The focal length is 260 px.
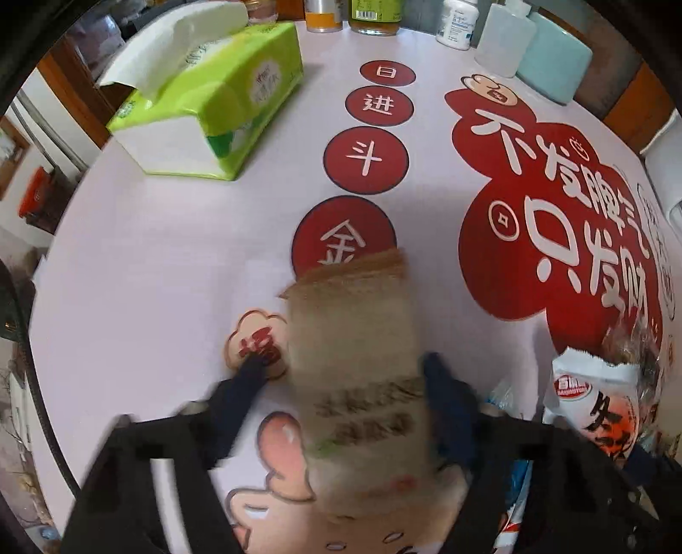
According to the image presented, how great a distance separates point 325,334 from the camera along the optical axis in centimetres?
11.1

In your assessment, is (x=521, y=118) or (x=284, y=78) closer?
(x=284, y=78)

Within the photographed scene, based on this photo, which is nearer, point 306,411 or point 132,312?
point 306,411

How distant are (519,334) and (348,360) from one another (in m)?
0.100

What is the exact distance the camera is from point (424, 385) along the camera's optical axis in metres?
0.102

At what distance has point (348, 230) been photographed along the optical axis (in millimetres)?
142

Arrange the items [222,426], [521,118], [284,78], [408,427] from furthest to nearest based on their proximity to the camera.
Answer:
[521,118] > [284,78] > [408,427] > [222,426]

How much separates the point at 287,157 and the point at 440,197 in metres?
0.102

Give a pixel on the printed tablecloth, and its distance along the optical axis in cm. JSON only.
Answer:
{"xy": [169, 264], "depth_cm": 13.7}

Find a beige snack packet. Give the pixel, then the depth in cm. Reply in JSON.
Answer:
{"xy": [358, 363], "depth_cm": 10.7}

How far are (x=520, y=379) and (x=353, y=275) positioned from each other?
111 millimetres

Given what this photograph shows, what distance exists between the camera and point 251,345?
12.3 cm

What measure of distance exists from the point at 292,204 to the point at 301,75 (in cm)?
14.0

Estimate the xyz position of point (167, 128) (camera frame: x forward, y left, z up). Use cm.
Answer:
(10.7, 9.7, 8.5)

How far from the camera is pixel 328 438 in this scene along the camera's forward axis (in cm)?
9.8

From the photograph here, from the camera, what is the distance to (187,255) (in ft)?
0.454

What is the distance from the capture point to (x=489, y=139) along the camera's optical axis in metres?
0.171

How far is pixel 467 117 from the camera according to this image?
17.9 centimetres

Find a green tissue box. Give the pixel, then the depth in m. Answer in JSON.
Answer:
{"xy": [204, 110], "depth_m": 0.100}

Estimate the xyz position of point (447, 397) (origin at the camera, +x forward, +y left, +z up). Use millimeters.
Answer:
(82, -38, -43)
